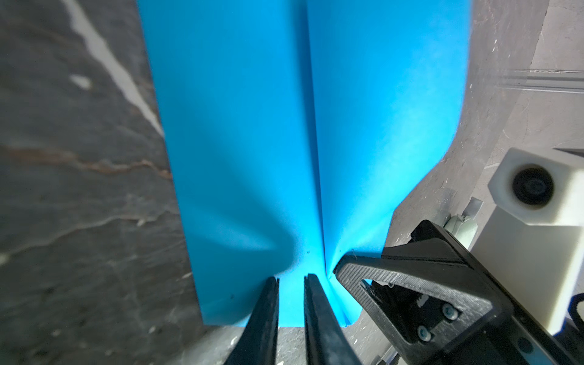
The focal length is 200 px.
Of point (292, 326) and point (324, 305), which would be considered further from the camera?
point (292, 326)

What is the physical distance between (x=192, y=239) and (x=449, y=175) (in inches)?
12.98

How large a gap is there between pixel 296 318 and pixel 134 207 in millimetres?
107

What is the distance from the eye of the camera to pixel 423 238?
0.528 ft

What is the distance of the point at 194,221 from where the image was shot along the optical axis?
2.39 inches

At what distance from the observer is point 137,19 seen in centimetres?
3.9

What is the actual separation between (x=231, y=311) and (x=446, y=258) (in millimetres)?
129

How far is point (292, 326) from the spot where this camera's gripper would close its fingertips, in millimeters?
44

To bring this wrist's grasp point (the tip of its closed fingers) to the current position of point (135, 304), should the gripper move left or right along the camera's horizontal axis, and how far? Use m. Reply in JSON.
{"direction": "left", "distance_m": 0.043}

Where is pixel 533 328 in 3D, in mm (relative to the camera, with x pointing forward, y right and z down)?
(105, 125, 75)

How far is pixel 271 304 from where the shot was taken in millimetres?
77

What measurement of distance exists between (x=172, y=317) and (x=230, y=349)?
4.1cm

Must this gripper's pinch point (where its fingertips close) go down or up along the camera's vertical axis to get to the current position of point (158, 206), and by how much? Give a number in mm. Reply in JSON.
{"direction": "up", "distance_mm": 43}

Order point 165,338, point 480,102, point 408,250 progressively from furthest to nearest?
point 480,102
point 408,250
point 165,338

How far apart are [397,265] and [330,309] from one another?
60 mm

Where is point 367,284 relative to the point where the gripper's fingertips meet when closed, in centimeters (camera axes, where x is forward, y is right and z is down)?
(2.9, 4.7, 1.2)

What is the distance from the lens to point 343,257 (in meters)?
0.117

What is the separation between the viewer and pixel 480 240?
0.462 ft

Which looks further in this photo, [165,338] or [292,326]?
[292,326]

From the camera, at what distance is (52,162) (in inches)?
1.51

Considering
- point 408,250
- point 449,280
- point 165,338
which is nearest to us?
point 165,338

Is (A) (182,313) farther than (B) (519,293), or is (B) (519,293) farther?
(B) (519,293)

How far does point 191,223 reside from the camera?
60 millimetres

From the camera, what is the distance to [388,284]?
146mm

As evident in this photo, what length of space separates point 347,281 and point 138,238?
10.9 centimetres

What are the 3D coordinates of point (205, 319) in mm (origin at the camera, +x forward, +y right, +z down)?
(76, -32, 51)

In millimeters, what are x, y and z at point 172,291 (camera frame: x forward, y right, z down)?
(63, -37, 35)
